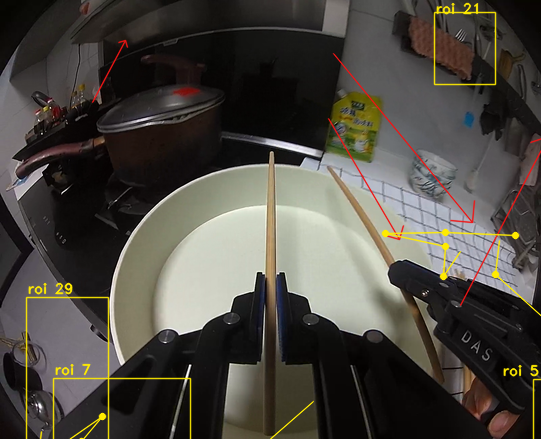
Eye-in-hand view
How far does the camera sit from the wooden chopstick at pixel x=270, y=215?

roughly 16 cm

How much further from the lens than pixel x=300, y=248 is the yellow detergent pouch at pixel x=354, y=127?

roughly 21 cm

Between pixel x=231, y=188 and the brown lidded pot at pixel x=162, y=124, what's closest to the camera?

the brown lidded pot at pixel x=162, y=124

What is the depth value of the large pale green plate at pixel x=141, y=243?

roughly 16 cm

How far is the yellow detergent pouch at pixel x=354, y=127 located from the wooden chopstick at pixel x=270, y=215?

roughly 43 cm

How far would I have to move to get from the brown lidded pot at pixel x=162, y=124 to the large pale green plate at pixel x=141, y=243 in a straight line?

roughly 13 cm

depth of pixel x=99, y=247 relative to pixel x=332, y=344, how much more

roughly 17 cm

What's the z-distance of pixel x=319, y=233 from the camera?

roughly 25 cm

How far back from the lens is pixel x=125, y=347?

roughly 10 cm

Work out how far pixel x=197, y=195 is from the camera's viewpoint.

roughly 22 cm

